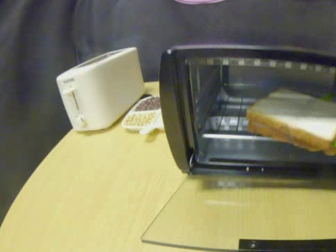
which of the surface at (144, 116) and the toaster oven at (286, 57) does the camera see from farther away the surface at (144, 116)
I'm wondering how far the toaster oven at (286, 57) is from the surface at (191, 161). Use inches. around 6.9 inches
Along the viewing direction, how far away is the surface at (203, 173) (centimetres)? around 27.7 centimetres
